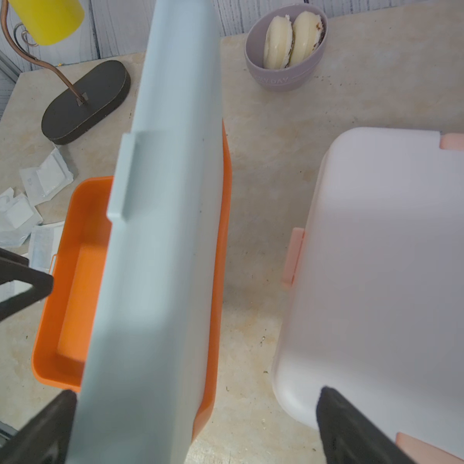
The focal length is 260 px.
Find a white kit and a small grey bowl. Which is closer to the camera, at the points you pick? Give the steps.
White kit: pixel (415, 261), depth ≈ 16.3 cm
Small grey bowl: pixel (278, 79), depth ≈ 37.3 cm
Comparison: 16.3 < 37.3
Closer to the camera: white kit
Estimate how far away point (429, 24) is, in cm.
36.6
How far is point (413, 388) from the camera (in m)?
0.147
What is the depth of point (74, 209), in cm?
31.6
